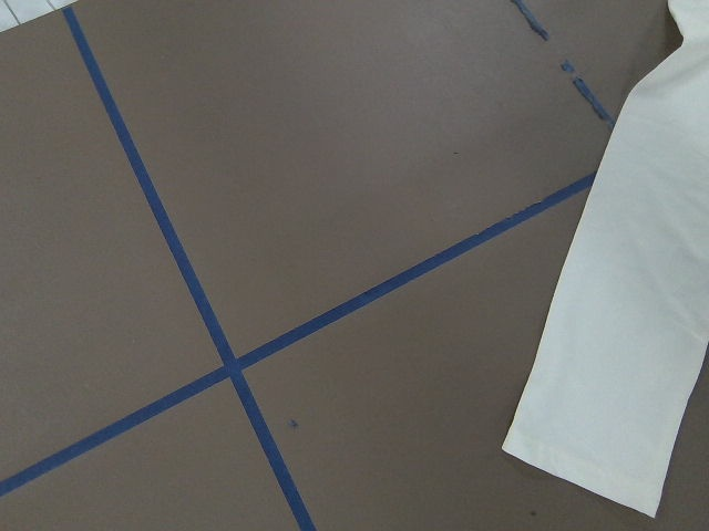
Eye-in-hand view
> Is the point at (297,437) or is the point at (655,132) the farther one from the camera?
point at (655,132)
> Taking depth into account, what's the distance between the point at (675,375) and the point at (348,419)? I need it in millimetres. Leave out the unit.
264
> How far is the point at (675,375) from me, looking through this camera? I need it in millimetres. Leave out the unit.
411
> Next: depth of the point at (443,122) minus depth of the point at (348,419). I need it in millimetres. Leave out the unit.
75
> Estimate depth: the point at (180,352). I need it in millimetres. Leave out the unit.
412
